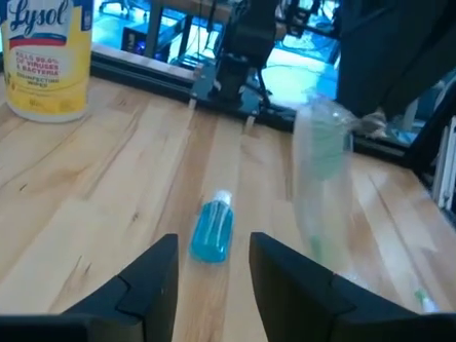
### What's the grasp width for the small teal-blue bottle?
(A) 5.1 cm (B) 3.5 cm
(B)

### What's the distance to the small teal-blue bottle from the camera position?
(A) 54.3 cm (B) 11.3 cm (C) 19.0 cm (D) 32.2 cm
(D)

